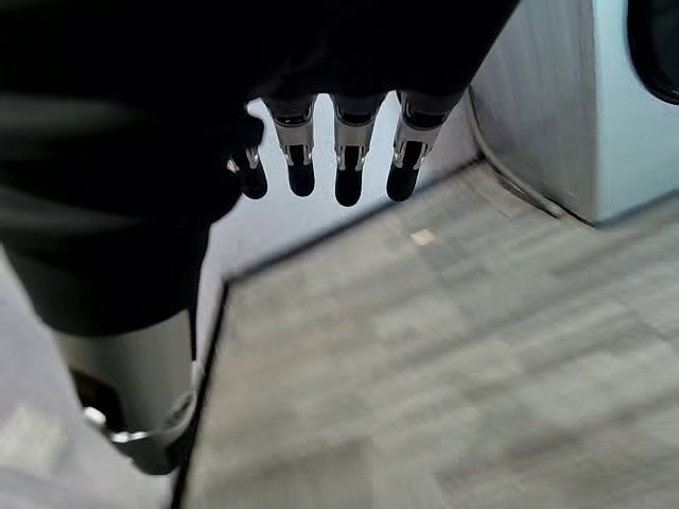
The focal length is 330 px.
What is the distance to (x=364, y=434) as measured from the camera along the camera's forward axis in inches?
25.54

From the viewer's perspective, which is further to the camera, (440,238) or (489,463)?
(440,238)

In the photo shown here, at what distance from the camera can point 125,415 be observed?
81 millimetres

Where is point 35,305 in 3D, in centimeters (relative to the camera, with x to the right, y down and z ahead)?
(-5.3, 0.6, 6.2)

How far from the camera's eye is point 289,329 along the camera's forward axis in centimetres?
94.5

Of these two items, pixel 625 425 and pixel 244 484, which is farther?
pixel 244 484

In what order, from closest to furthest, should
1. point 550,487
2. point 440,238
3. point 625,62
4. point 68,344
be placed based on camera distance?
point 68,344 → point 550,487 → point 625,62 → point 440,238

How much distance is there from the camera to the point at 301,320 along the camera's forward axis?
37.32 inches

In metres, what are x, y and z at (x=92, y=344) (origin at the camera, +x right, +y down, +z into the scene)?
(-0.044, 0.014, 0.063)

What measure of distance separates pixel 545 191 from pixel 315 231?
2.347 feet

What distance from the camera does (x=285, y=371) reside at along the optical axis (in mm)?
844

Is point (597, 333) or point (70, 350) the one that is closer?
point (70, 350)

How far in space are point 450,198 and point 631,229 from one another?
1.451 feet

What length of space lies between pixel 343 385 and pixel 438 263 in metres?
0.397

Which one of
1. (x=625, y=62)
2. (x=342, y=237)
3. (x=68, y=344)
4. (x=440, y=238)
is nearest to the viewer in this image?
(x=68, y=344)

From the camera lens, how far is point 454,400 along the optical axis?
620mm

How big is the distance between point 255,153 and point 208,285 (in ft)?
3.777

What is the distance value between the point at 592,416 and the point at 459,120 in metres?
0.925

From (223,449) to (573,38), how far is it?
105.8 cm

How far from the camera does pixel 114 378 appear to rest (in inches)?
2.70

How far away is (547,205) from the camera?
84.3cm

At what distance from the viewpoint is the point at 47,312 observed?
0.061 meters

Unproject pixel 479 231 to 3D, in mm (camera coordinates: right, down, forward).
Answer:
(408, -104, 890)
